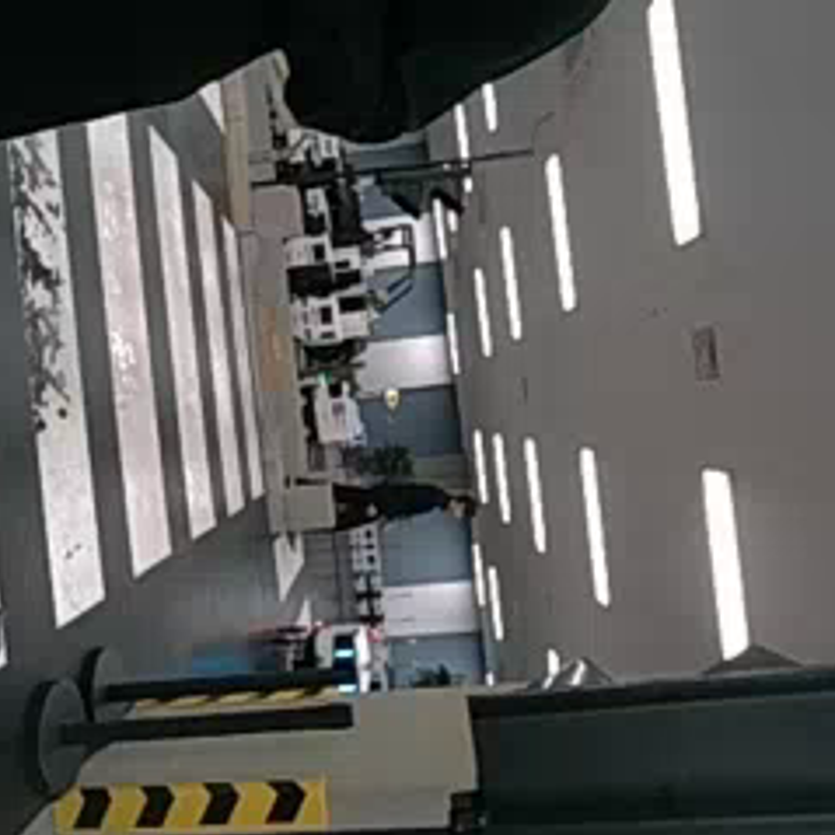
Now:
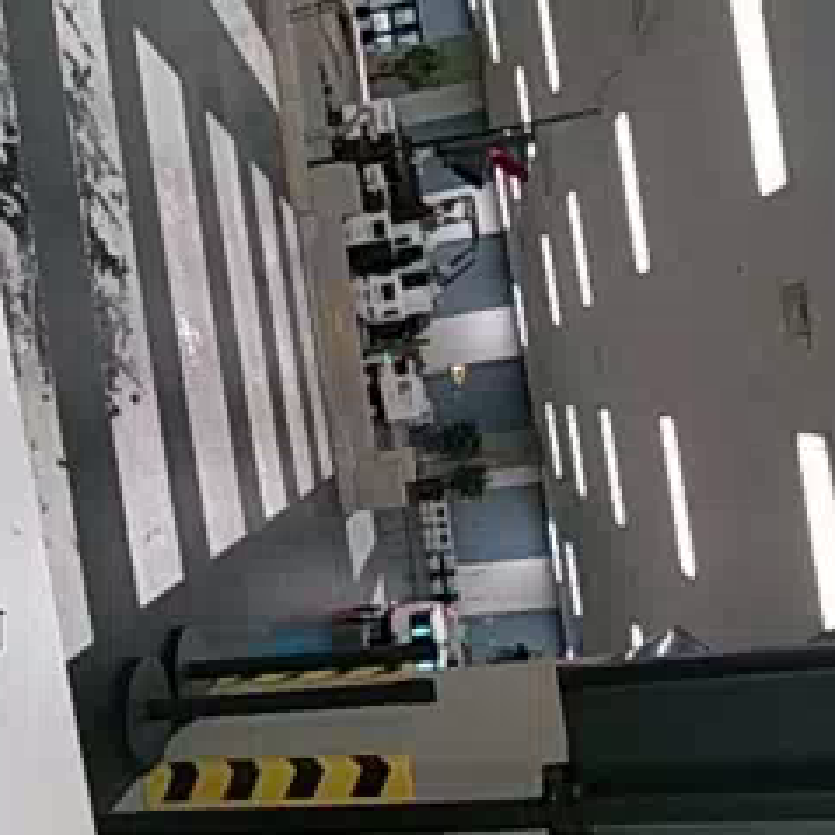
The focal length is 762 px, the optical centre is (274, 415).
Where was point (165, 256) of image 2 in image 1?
[101, 271]
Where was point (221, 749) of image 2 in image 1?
[136, 775]
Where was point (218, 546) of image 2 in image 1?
[142, 565]
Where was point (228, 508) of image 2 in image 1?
[155, 526]
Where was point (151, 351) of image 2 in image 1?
[82, 365]
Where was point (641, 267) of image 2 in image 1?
[566, 305]
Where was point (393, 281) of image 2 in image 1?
[331, 304]
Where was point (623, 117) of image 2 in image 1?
[554, 160]
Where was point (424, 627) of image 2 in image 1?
[348, 649]
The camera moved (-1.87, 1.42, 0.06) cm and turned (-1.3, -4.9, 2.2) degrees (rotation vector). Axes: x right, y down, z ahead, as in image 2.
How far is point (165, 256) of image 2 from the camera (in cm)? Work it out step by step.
In image 1: (101, 271)
Lens distortion: small
Corrected for the turn = (101, 271) rotated by (1.3, 4.9, -2.2) degrees = (162, 261)
Parallax in y = 261 - 256 = 5 px, too small to triangulate
Estimated depth ~ 311.2 cm
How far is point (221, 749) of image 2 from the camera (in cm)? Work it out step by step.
In image 1: (136, 775)
Lens distortion: small
Corrected for the turn = (136, 775) rotated by (1.3, 4.9, -2.2) degrees = (217, 754)
Parallax in y = 754 - 749 = 5 px, too small to triangulate
Estimated depth ~ 236.4 cm
